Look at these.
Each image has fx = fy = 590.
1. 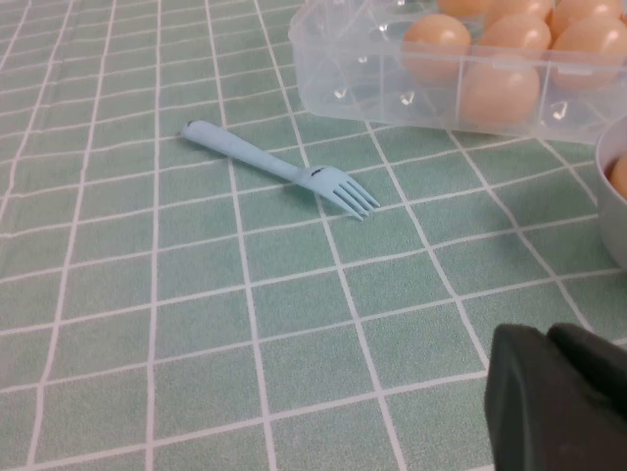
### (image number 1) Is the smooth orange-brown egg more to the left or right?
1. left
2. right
2.

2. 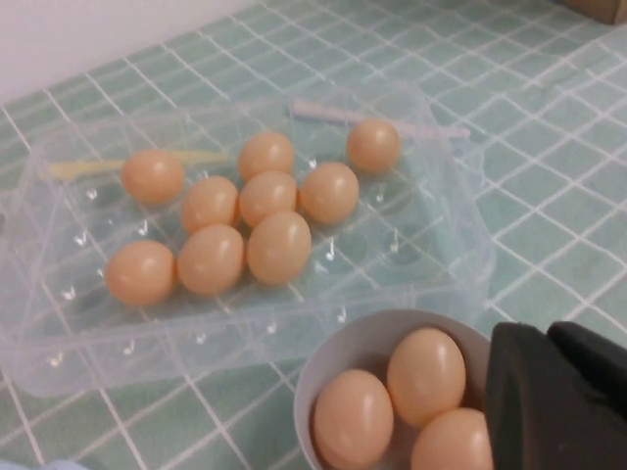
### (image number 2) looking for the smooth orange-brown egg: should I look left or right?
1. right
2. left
2.

